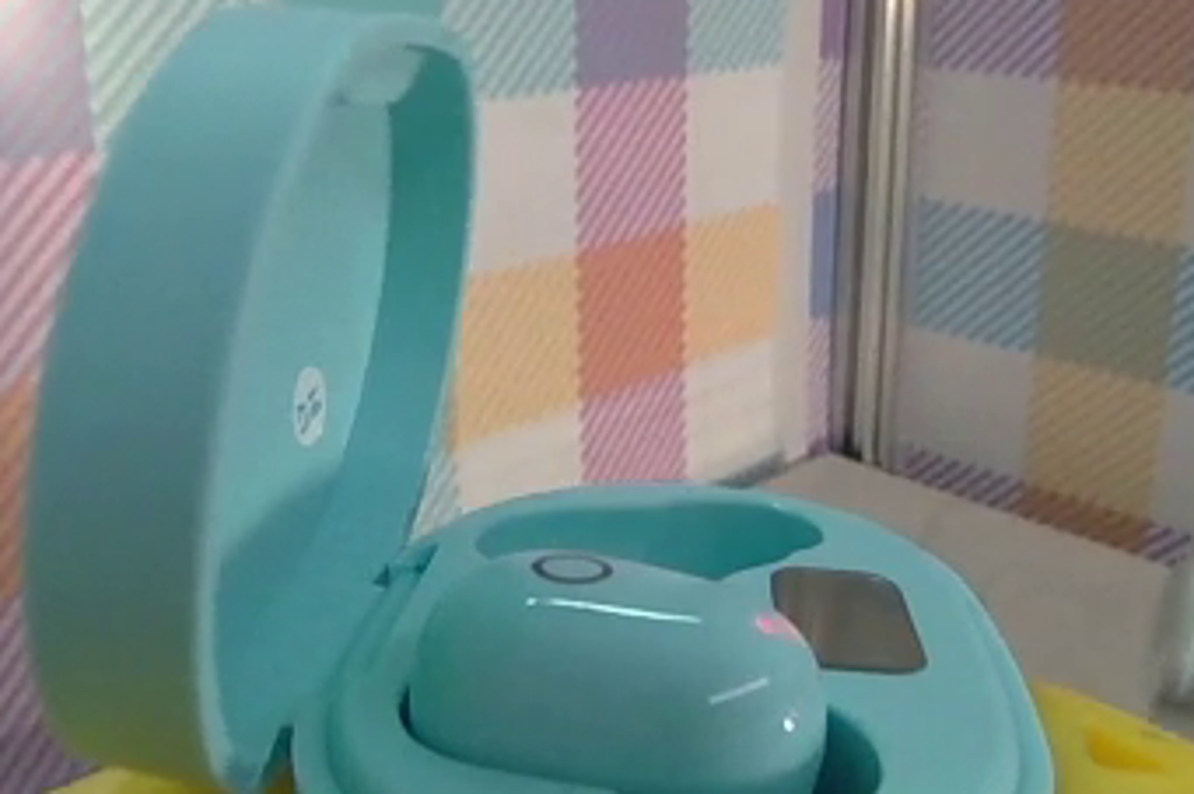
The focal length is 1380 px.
<question>To place the round teal plastic charging case seen at column 215, row 456 at the earbud seen at column 653, row 683, would a person move it down or up in the picture?</question>
<answer>down</answer>
<question>In which horizontal direction must the round teal plastic charging case seen at column 215, row 456 be translated to be centred in the frame?</question>
<answer>right</answer>
<question>Pretend the robot grabs the earbud seen at column 653, row 683 and brings it to the round teal plastic charging case seen at column 215, row 456. Does the gripper carry it left or right in the frame?</question>
<answer>left</answer>
